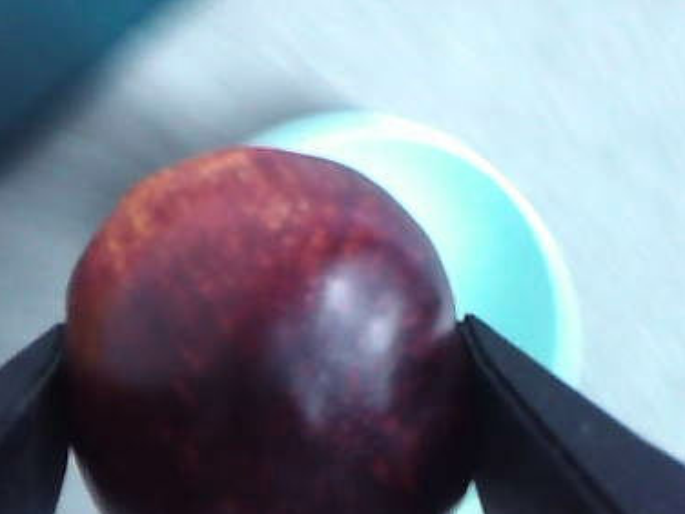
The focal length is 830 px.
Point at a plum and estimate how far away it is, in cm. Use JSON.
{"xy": [266, 363], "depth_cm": 9.4}
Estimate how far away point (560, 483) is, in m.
0.08
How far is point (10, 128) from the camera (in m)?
0.29
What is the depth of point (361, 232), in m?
0.10
